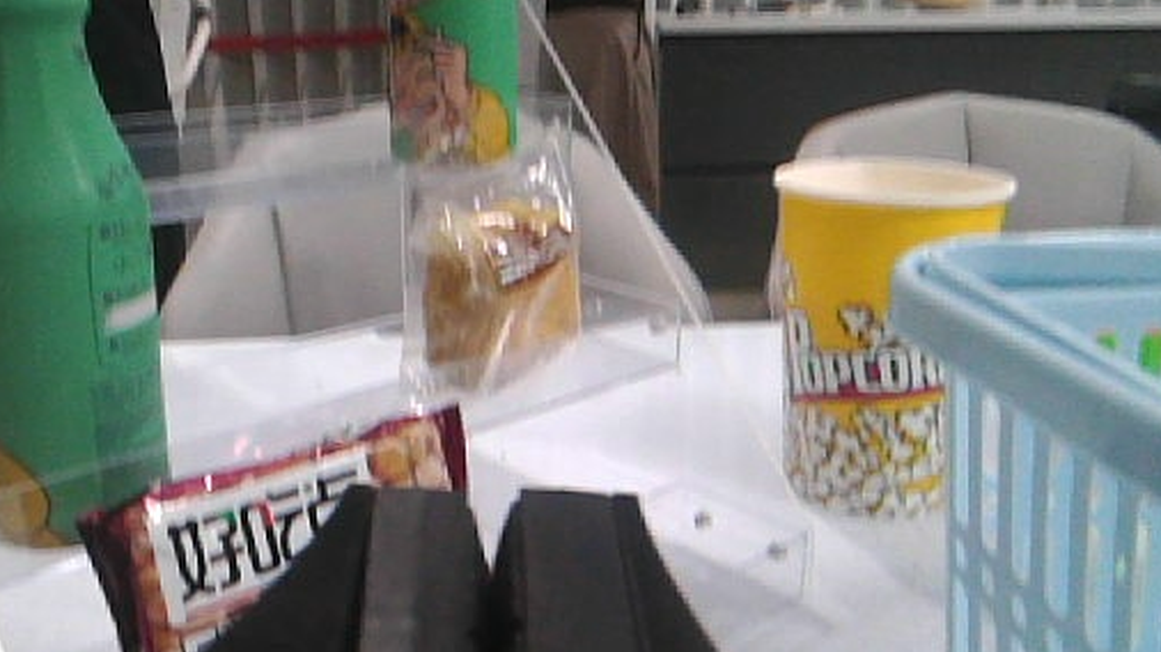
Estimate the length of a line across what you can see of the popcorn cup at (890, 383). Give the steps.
Actual size ≈ 20.0 cm
Edges: (888, 515), (896, 160)
Size in pixels = sqrt((896 - 888)^2 + (515 - 160)^2) = 355 px
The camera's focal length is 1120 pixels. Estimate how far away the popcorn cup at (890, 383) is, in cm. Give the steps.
Depth = focal length * actual size / size in pixels = 1120 * 20.0 / 355 = 63.1 cm
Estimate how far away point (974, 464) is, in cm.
36.9
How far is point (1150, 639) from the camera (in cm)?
28.8
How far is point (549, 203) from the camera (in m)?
0.532
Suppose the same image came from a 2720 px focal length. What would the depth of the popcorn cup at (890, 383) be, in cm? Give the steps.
Depth = focal length * actual size / size in pixels = 2720 * 20.0 / 355 = 153.2 cm
